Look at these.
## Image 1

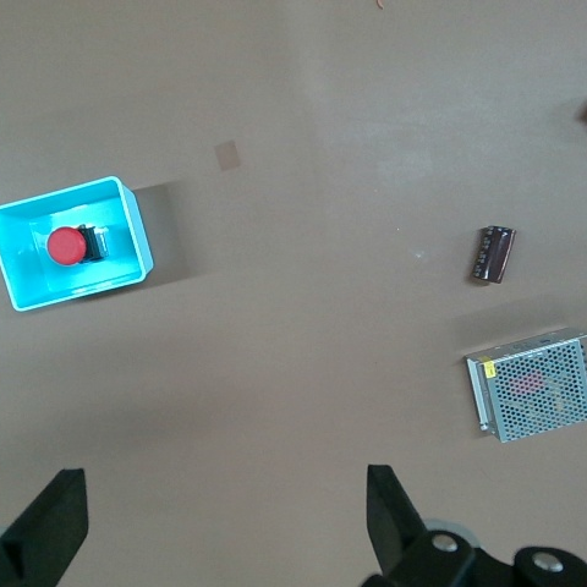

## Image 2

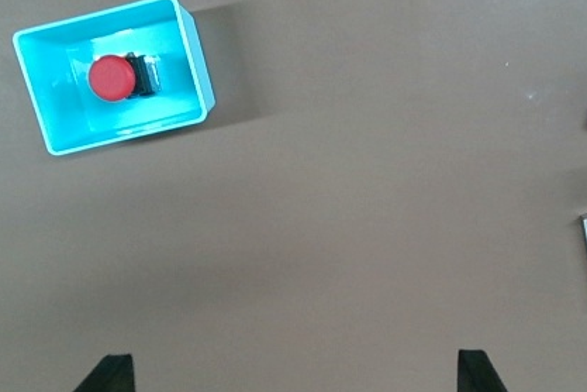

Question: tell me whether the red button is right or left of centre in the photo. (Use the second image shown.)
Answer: left

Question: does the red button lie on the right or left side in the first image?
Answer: left

